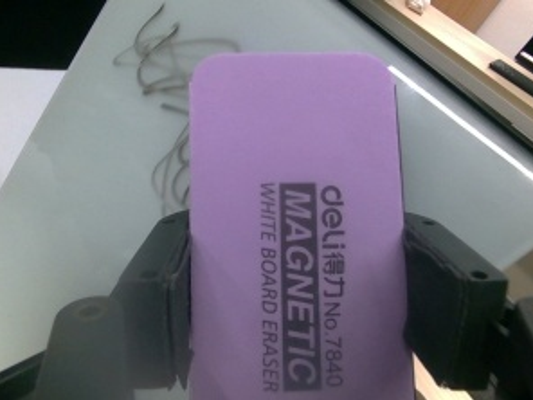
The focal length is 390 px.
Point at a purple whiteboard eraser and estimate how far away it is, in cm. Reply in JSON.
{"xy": [303, 364], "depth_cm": 8.5}
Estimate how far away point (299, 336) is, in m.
0.086
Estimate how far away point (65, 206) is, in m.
0.207
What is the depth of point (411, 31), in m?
1.359
